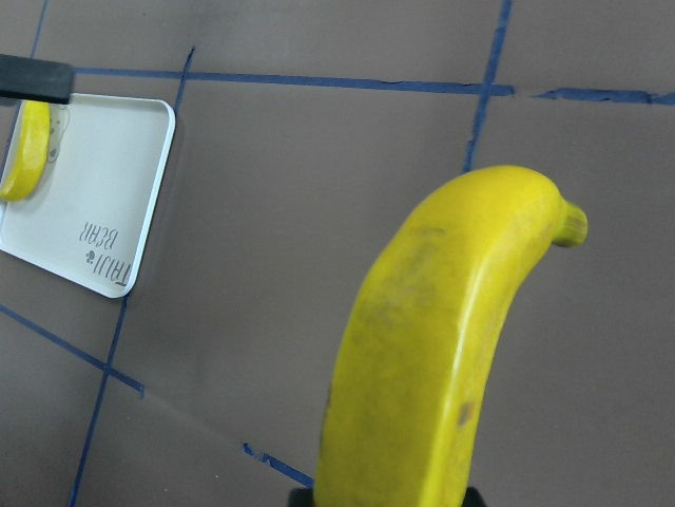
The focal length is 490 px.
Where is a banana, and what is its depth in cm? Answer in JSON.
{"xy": [437, 293], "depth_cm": 11.3}
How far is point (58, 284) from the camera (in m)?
0.715
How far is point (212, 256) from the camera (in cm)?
57.4
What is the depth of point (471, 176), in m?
0.142
